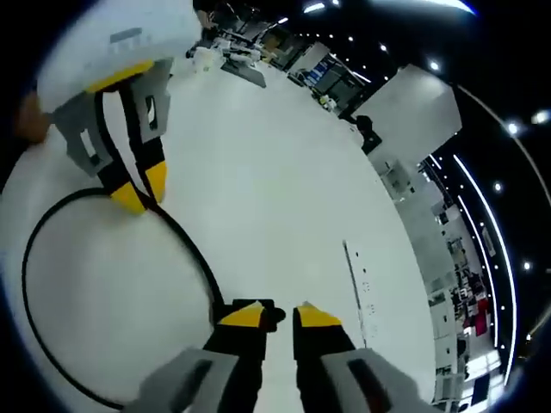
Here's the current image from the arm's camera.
closest between pixel <232, 209> and pixel <238, 132>: pixel <232, 209>
depth to pixel <343, 228>: 334 mm
pixel <306, 277>/pixel <387, 123> farther from lens: pixel <387, 123>
depth order pixel <387, 196> vs pixel <177, 161> - farther: pixel <387, 196>
range pixel <387, 123> to pixel <306, 277>: 3054 mm
